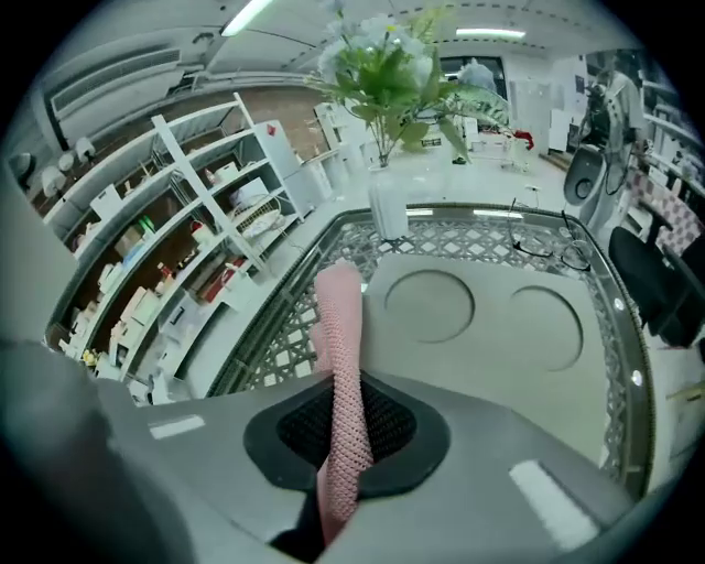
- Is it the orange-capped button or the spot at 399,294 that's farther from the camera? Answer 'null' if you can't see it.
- null
- Point to the vase. Answer 'null' if you can't see it.
- 388,204
